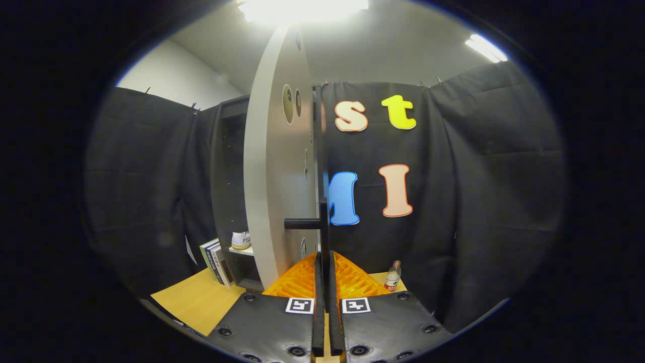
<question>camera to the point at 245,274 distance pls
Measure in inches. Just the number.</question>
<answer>20.4</answer>
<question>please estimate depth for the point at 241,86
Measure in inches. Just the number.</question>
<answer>67.5</answer>
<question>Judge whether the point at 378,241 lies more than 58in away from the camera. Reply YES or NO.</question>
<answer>NO</answer>
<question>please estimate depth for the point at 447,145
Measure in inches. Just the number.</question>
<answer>26.7</answer>
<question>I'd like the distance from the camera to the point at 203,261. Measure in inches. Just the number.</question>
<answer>30.6</answer>
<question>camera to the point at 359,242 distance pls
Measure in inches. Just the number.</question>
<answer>29.3</answer>
